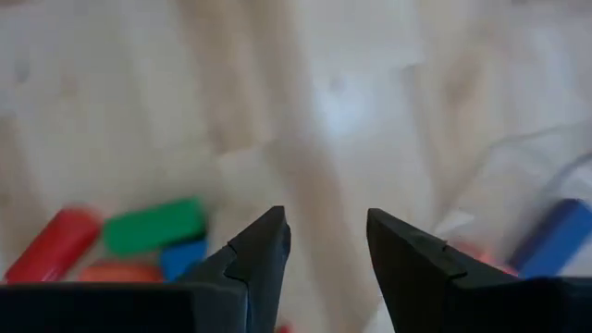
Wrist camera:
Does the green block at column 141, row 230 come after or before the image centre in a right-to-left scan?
After
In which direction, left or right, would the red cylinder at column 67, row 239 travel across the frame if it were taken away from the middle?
Left
